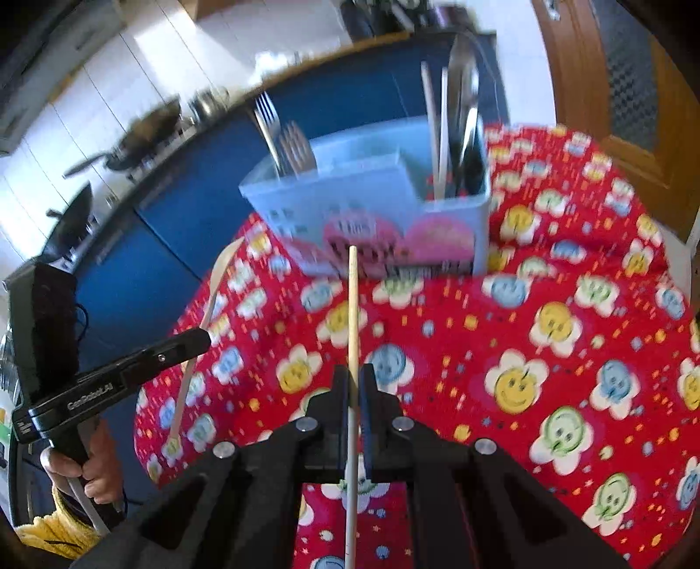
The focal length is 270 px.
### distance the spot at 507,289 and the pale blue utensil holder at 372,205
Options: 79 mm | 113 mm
113 mm

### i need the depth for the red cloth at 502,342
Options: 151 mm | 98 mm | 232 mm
151 mm

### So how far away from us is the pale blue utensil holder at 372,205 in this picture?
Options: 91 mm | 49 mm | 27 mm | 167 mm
167 mm

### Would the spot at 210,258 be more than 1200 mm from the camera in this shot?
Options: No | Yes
No

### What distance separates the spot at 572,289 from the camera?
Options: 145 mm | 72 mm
145 mm

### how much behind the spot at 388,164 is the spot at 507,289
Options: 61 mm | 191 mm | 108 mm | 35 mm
35 mm

